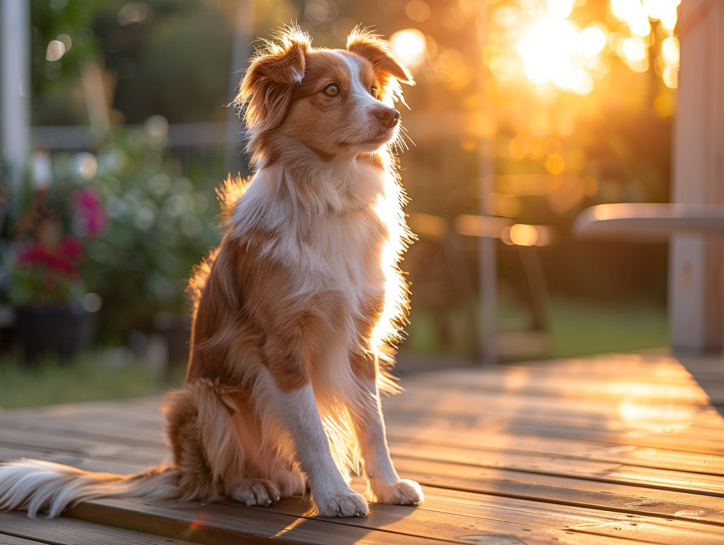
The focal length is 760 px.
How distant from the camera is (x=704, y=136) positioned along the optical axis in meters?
4.37

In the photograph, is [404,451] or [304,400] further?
[404,451]

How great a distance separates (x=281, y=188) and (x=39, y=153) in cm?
537

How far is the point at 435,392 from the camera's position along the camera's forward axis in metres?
3.92

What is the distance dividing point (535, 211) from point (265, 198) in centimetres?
776

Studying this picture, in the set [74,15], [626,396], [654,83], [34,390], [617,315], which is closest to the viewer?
[626,396]

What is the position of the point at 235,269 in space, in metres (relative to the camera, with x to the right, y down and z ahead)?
(-0.35, -0.01, 2.12)

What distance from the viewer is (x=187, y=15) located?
17609 mm

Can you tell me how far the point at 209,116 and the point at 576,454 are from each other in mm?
17957

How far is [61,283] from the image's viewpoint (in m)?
5.56

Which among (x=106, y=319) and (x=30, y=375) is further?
(x=106, y=319)

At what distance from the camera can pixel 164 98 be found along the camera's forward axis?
19297mm

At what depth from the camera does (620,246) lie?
1017 centimetres

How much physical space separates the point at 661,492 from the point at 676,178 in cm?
288

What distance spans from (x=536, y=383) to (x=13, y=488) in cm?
266

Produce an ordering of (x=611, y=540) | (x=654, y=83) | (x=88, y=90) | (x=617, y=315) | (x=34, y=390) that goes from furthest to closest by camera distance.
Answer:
1. (x=88, y=90)
2. (x=617, y=315)
3. (x=654, y=83)
4. (x=34, y=390)
5. (x=611, y=540)

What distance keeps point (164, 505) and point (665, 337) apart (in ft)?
25.2

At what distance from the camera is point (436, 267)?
6840mm

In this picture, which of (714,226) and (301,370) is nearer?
(301,370)

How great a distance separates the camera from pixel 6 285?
5.98 metres

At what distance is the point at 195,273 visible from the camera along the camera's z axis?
7.91 feet

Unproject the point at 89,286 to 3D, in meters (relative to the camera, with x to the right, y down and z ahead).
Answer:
(-2.20, 0.12, 6.16)

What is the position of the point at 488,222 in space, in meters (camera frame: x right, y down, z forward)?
(0.87, -0.35, 5.27)
